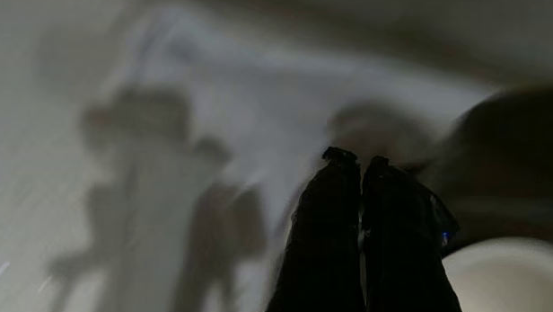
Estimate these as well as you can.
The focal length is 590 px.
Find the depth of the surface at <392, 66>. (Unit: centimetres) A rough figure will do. About 54 cm from the camera.
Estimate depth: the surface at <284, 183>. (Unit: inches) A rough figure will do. Roughly 21 in.
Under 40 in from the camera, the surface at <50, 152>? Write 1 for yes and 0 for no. 1
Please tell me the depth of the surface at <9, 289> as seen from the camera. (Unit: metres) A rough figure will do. I'd estimate 0.45 m.
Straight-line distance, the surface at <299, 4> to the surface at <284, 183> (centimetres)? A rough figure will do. Approximately 16 cm.
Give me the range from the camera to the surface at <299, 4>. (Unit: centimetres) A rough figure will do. Looks like 48 cm.
